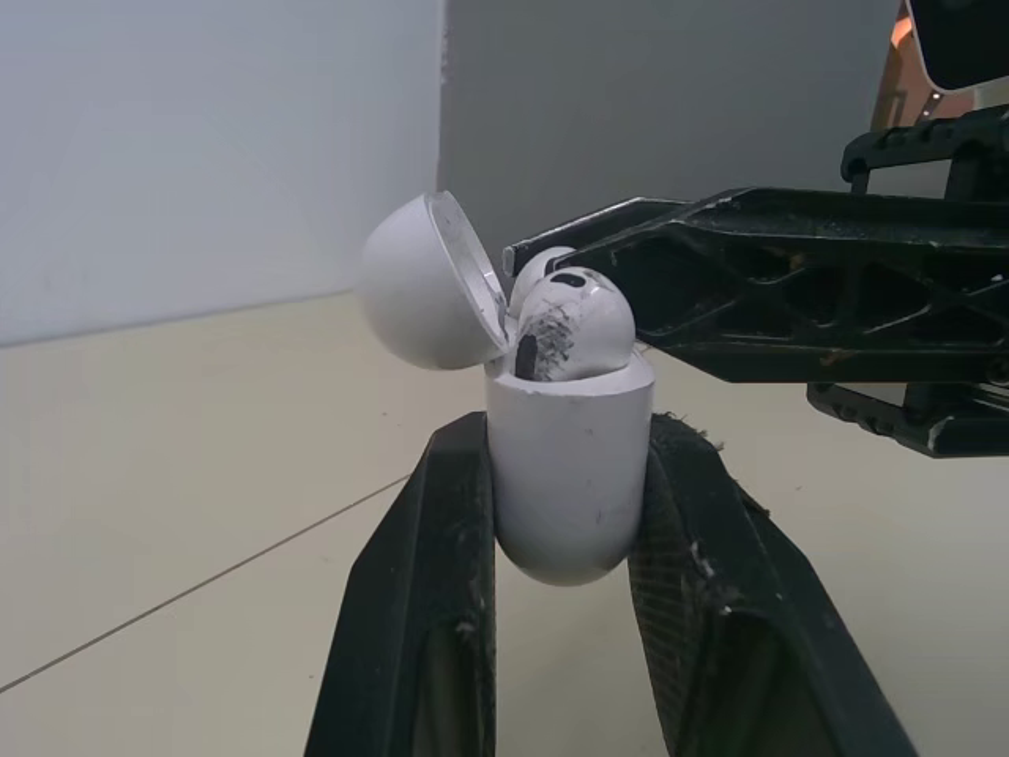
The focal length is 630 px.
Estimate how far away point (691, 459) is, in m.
0.074
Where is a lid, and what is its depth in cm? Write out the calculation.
Position in the image: (429, 287)
Edges: (391, 216), (466, 366)
Size in the image = sqrt((466 - 391)^2 + (366 - 216)^2) = 168 px
Physical size: about 2.0 cm
Distance from the camera = focal length * physical size / size in the image = 630 * 2.0 / 168 = 7.5 cm
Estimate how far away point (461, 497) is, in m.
0.069
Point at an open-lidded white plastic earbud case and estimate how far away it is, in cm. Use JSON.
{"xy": [569, 440], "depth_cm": 6.8}
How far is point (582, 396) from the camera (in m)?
0.067
